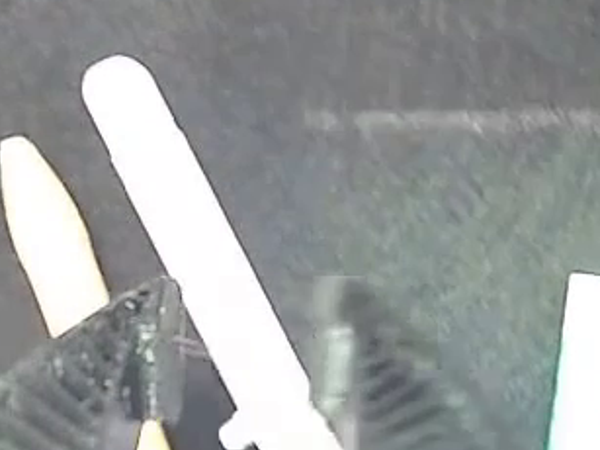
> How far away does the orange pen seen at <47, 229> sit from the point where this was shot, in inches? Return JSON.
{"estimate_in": 5.7}
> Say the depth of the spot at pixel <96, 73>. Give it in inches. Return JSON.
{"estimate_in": 5.8}
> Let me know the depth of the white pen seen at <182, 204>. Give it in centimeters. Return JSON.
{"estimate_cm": 15.0}
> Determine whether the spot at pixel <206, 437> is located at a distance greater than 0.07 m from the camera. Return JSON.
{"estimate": true}
